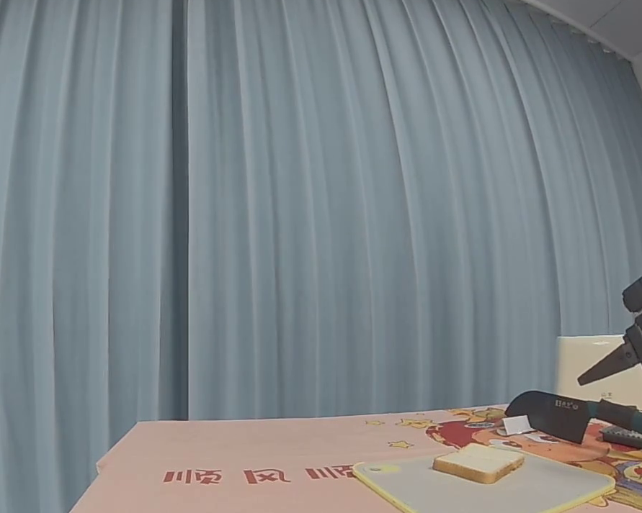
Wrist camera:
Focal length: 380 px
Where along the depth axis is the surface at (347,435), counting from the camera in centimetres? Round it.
roughly 59 cm
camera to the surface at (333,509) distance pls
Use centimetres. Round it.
roughly 30 cm
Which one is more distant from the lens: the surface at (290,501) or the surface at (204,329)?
the surface at (204,329)
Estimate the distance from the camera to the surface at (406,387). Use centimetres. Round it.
roughly 135 cm
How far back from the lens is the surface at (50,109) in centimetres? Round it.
roughly 114 cm
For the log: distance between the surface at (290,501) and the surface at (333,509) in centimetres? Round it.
roughly 4 cm
